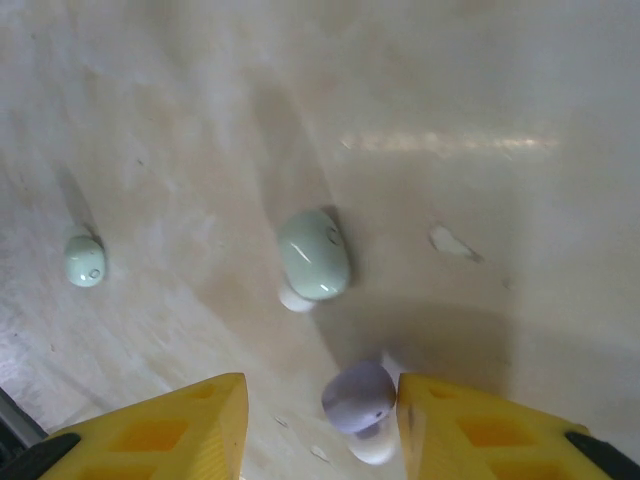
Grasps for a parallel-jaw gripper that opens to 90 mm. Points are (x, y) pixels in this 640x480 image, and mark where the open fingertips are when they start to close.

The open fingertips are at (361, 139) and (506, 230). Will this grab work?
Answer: No

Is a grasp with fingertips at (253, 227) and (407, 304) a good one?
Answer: Yes

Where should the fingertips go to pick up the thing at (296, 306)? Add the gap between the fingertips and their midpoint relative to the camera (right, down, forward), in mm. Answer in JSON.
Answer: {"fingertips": [[266, 246], [394, 280]], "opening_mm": 39, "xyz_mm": [1, 4, 99]}

